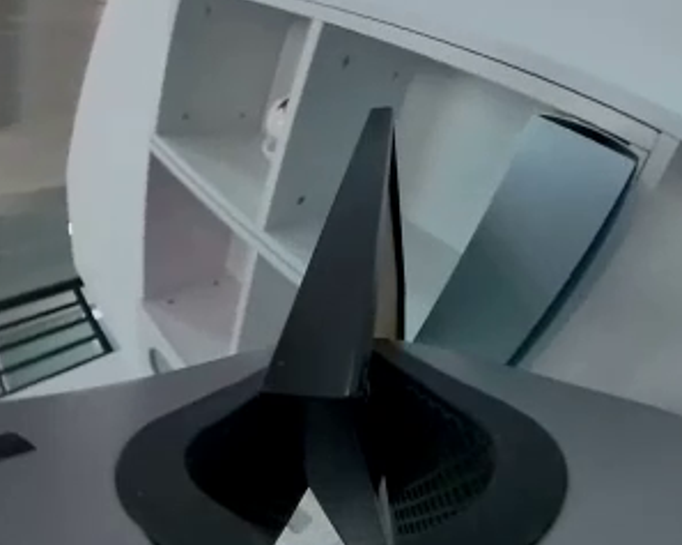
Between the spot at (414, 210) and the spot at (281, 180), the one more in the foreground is the spot at (281, 180).
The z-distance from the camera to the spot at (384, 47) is thirty-seven centimetres.
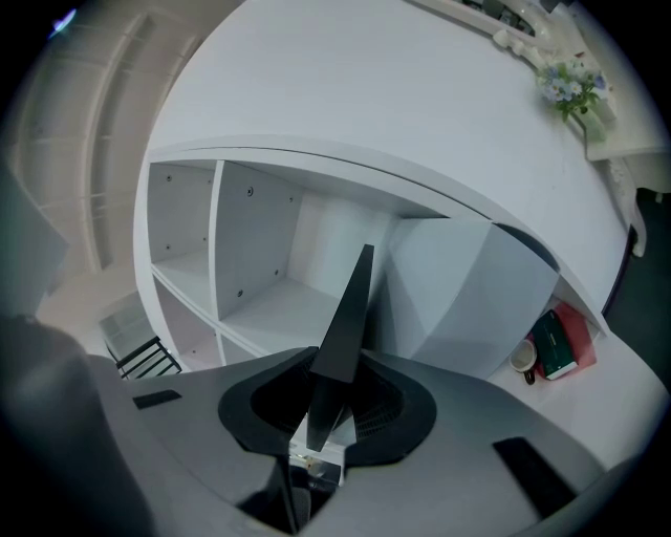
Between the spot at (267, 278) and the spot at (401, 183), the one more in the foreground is the spot at (401, 183).
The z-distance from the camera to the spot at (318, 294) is forty-three centimetres.
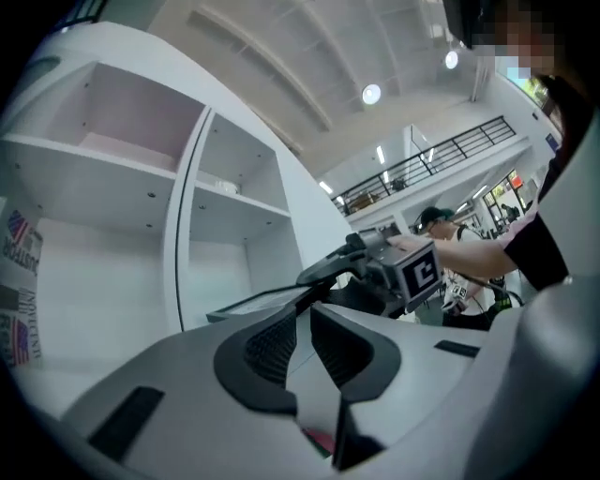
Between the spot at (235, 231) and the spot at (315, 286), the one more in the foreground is the spot at (315, 286).
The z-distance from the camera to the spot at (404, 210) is three hundred thirty-eight centimetres.
